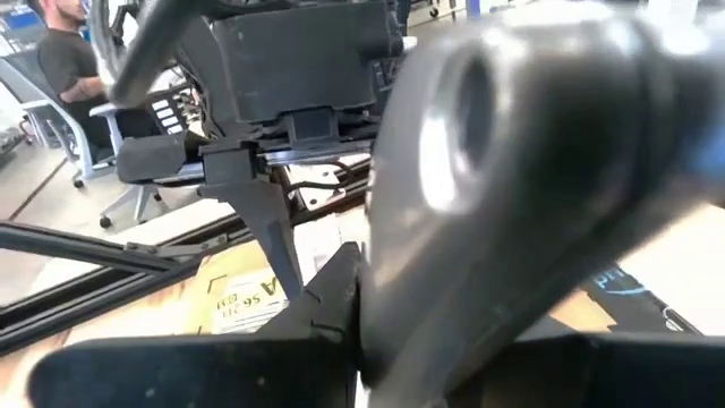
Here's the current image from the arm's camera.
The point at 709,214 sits 30.8 centimeters from the camera.
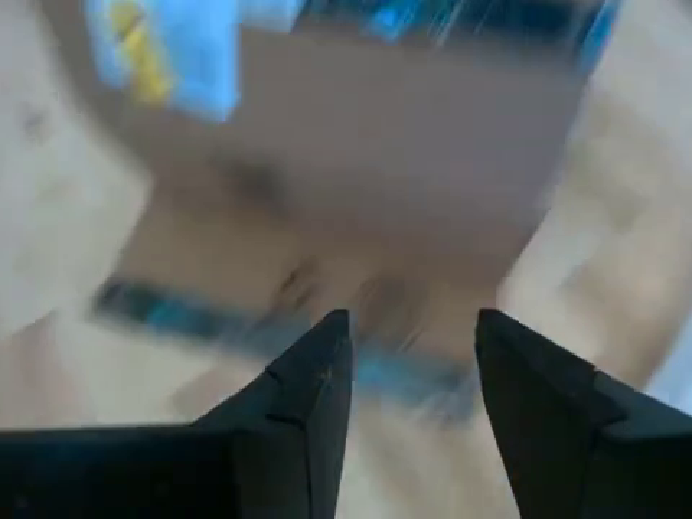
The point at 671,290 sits 29.5 centimeters from the camera.
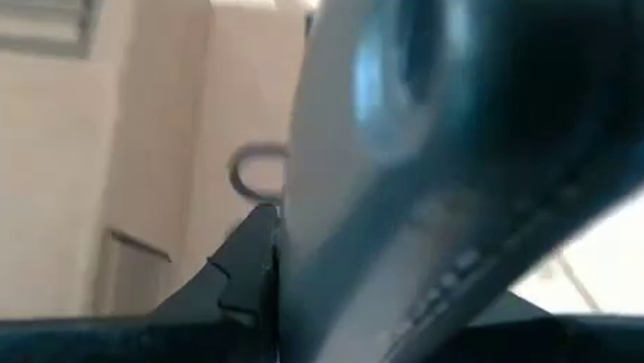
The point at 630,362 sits 4.1 centimeters from the camera.
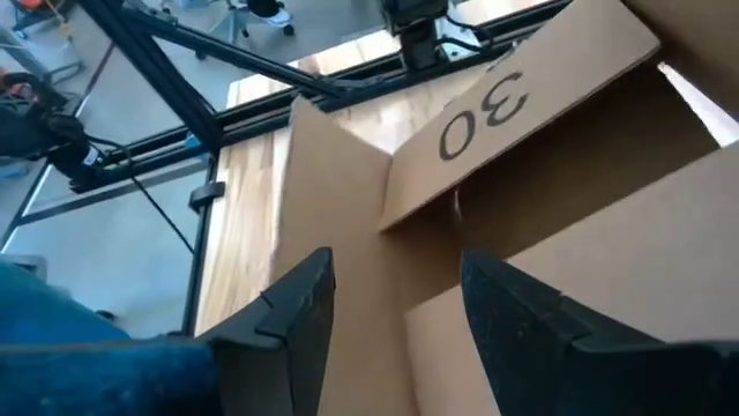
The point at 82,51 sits 315.2 centimeters from the camera.
